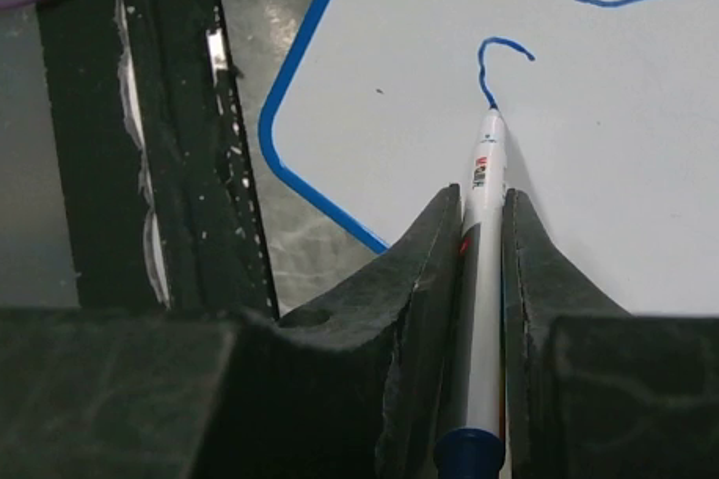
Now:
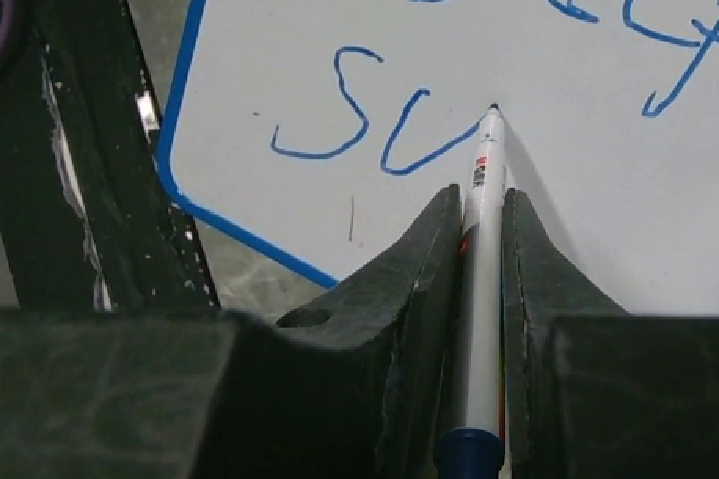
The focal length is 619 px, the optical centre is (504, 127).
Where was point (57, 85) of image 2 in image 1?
[129, 10]
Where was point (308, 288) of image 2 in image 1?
[360, 252]
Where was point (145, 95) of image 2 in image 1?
[217, 32]
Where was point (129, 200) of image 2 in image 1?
[189, 137]
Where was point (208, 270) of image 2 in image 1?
[260, 221]
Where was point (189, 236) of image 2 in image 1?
[245, 183]
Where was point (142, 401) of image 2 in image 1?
on the gripper
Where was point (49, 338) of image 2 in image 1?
on the gripper
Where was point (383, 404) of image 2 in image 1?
on the gripper
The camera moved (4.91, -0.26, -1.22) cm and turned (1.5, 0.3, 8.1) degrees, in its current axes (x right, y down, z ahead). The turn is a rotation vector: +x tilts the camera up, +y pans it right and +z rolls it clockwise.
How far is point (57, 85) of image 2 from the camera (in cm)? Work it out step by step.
Match in image 1: (129, 10)
Lens distortion: too large to triangulate
Estimated depth ≈ 43.7 cm
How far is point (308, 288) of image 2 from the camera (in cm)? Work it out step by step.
Match in image 1: (360, 252)
Lens distortion: small
With the camera's turn undone = (360, 252) rotated by (-1.5, -0.3, -8.1) degrees = (376, 289)
Shift in x = 376 - 308 = 68 px
Pixels from centre = 376 - 504 = -128 px
Depth = (focal length * move right - pixels from centre * move ahead) / shift = (619 * 4.91 - (-128) * (-1.22)) / 68 = (3039.29 - 156.16) / 68 = 2883.13 / 68 = 42.4 cm
